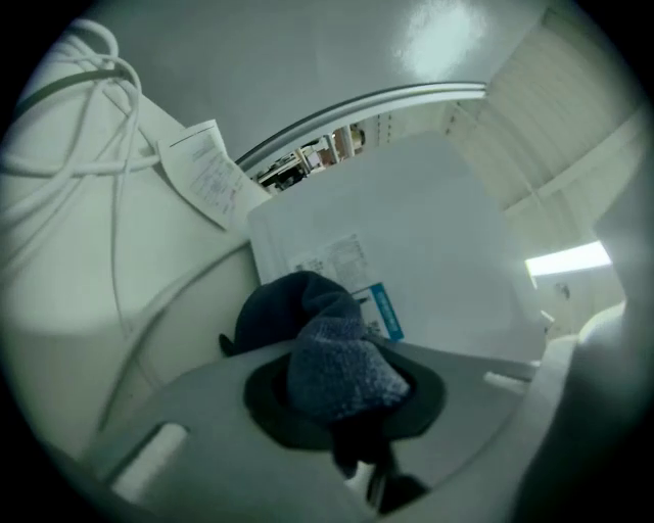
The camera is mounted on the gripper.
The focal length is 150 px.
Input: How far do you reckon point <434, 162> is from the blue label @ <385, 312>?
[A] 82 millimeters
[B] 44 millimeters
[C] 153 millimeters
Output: C
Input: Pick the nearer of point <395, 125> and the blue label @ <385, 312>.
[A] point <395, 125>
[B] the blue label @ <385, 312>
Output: B
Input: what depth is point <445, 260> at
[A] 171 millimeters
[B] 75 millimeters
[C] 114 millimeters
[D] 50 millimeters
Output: C
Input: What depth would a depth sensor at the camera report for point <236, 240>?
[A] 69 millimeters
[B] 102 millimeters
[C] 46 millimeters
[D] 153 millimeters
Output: D
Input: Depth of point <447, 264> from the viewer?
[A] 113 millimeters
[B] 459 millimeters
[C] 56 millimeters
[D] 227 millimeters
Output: A
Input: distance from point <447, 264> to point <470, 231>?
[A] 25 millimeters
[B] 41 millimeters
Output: B
